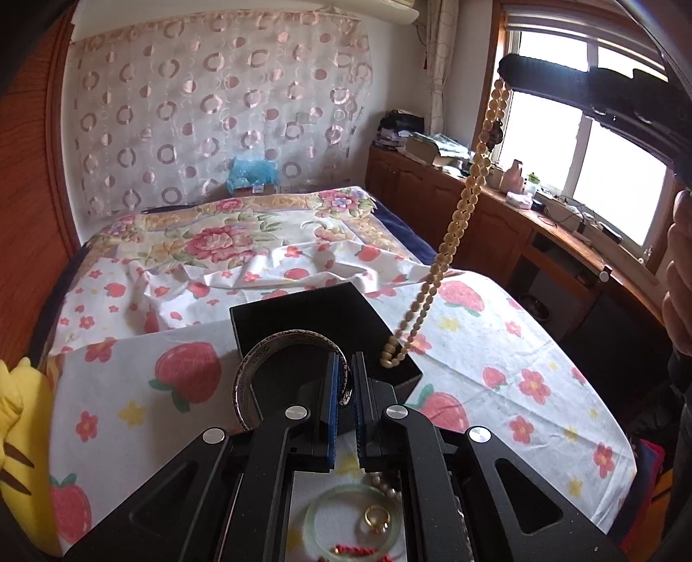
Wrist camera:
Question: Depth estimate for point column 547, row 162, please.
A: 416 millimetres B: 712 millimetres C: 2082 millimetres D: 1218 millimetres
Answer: D

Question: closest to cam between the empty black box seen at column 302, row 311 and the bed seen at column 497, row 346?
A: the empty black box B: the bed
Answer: A

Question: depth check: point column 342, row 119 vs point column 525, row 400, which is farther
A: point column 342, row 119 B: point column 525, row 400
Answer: A

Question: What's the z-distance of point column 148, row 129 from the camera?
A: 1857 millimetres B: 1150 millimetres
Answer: B

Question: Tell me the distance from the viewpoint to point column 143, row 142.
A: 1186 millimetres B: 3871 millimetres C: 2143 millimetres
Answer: A

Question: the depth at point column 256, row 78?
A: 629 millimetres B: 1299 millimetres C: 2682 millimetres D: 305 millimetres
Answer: B

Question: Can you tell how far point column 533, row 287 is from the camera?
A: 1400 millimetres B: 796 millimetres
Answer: A

